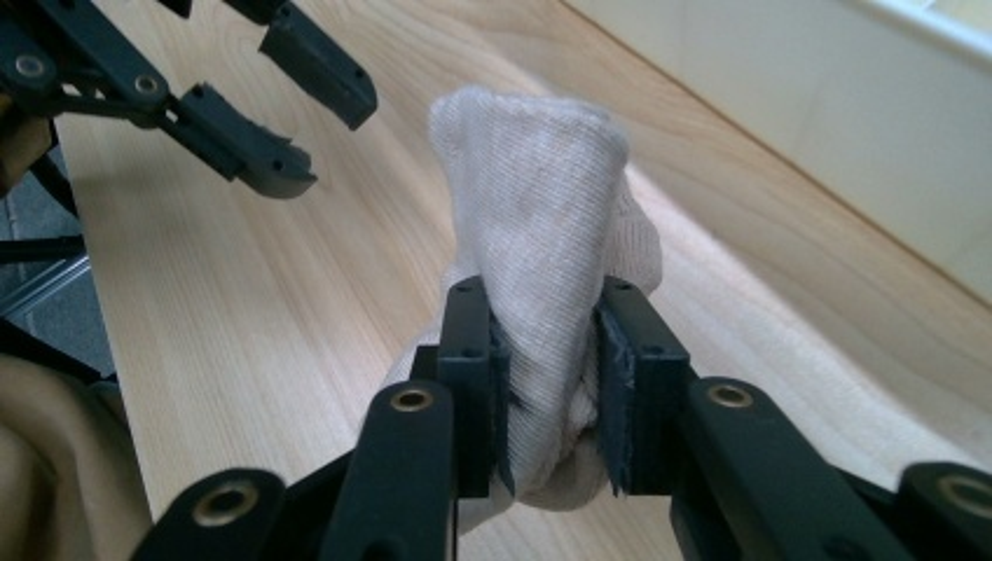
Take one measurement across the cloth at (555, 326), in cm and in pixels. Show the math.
Actual size ≈ 7.3 cm
Opposite edges: (538, 98), (570, 508)
Size in the image = √((570 − 538)² + (508 − 98)²) = 411 px
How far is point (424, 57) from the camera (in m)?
0.266
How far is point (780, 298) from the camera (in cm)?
17.1
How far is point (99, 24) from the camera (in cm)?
12.8
